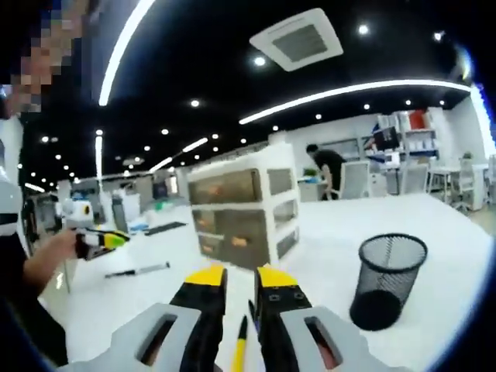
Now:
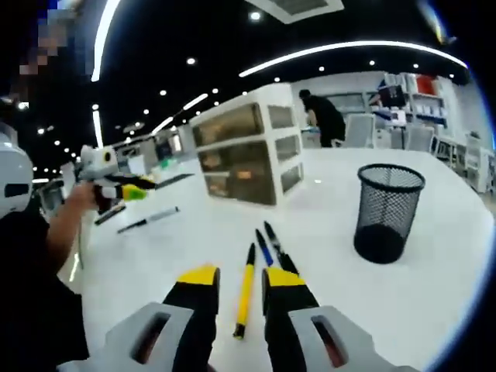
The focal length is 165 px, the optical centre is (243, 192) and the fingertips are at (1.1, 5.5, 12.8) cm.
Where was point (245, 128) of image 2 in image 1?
[243, 193]
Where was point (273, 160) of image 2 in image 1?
[270, 229]
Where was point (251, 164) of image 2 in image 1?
[247, 231]
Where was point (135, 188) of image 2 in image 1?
[117, 238]
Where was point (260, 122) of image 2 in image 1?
[258, 189]
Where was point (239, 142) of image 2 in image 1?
[236, 207]
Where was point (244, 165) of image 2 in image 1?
[240, 231]
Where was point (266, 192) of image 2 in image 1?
[261, 260]
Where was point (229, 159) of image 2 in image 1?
[224, 222]
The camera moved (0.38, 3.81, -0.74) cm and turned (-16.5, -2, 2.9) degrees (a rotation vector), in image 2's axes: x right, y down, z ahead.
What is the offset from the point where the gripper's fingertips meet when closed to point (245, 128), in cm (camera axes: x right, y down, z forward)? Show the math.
Match in image 1: (243, 193)
Lens distortion: too large to triangulate
Depth ≈ 28.9 cm
Right of the camera ≈ 0.4 cm
Down from the camera ≈ -11.8 cm
Offset = (right, down, depth) - fingertips = (0.4, -11.8, 28.9) - (1.1, 5.5, 12.8) = (-0.7, -17.3, 16.1) cm
Between the fingers? no
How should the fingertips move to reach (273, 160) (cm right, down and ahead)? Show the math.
Match in image 1: (270, 229)
Lens distortion: too large to triangulate
Depth ≈ 29.3 cm
Right of the camera ≈ 5.5 cm
Down from the camera ≈ -5.8 cm
Offset = (right, down, depth) - fingertips = (5.5, -5.8, 29.3) - (1.1, 5.5, 12.8) = (4.4, -11.3, 16.5) cm
Between the fingers? no
